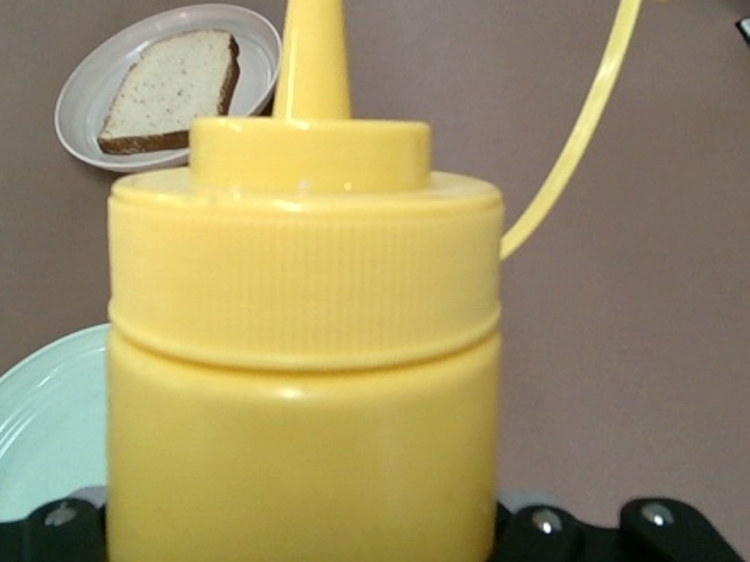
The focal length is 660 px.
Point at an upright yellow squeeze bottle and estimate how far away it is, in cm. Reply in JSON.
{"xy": [304, 361], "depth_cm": 7.5}
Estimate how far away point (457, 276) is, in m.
0.082
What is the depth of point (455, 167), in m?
0.458
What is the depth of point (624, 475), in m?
0.319
